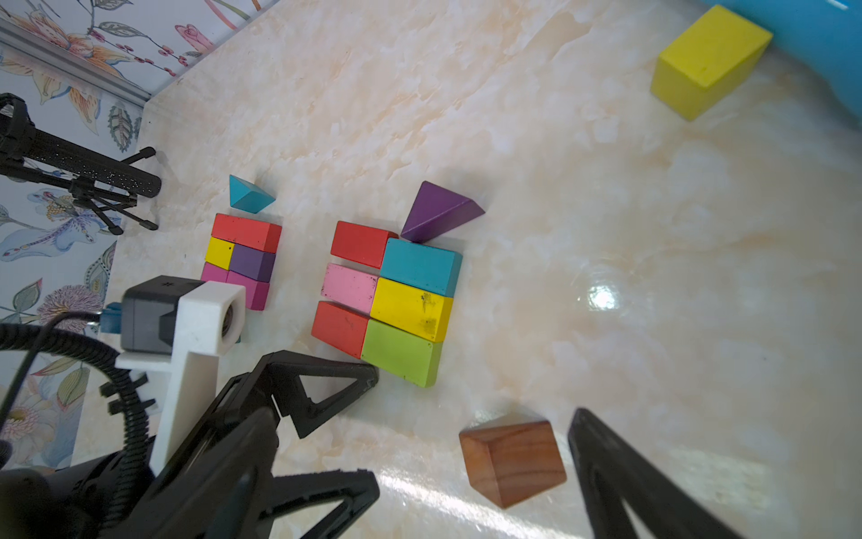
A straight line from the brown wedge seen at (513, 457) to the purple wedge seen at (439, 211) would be 14 cm long.
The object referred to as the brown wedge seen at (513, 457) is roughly 6 cm long.
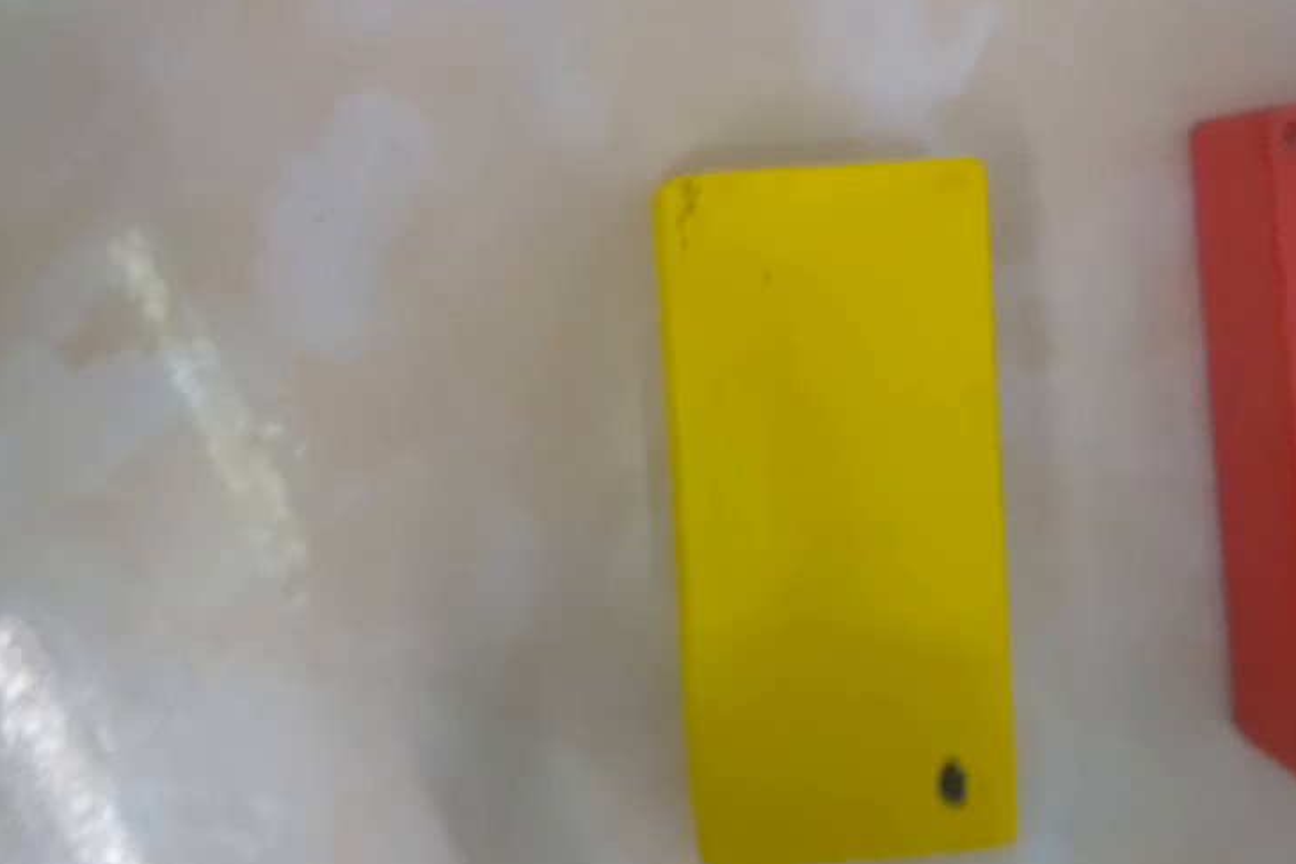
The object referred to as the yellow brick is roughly 6 cm long.
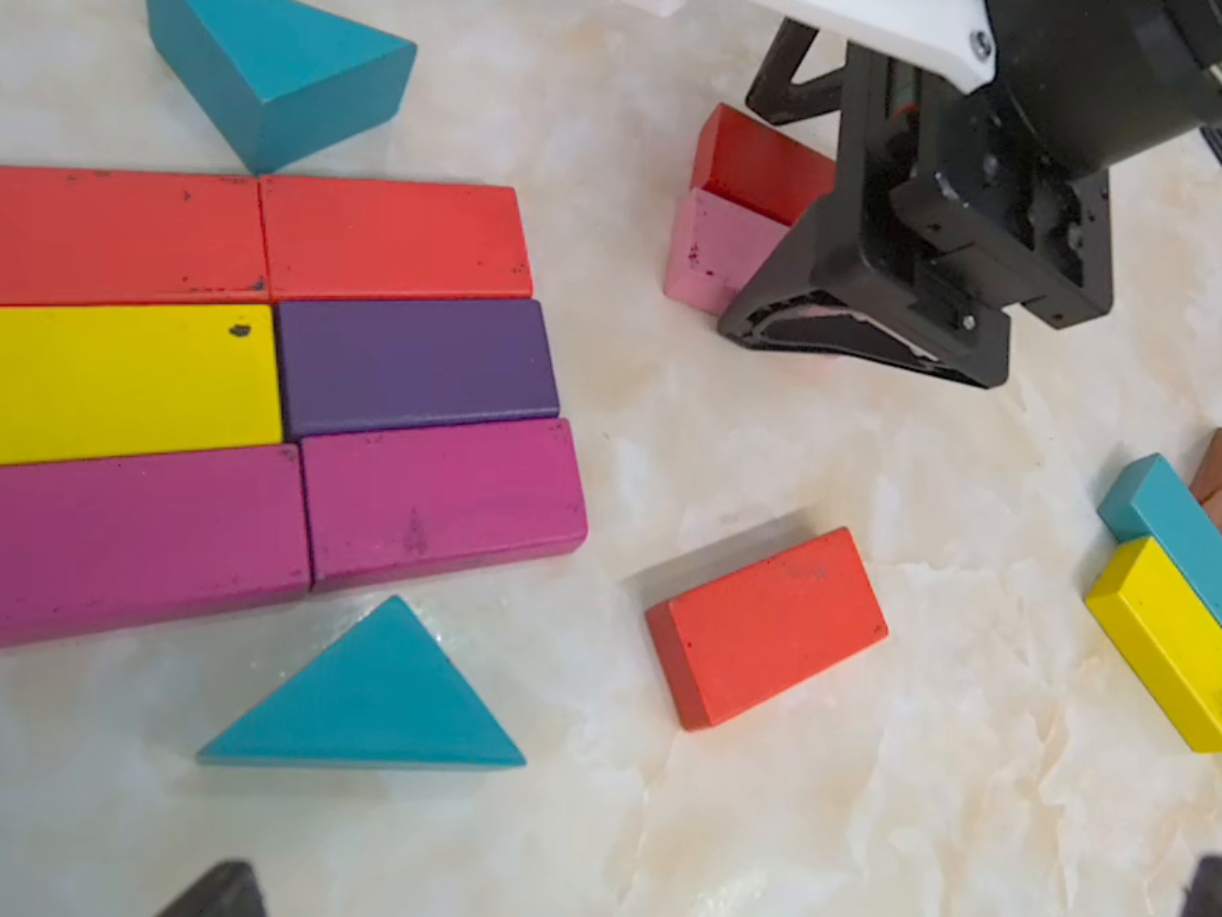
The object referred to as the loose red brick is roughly 6 cm long.
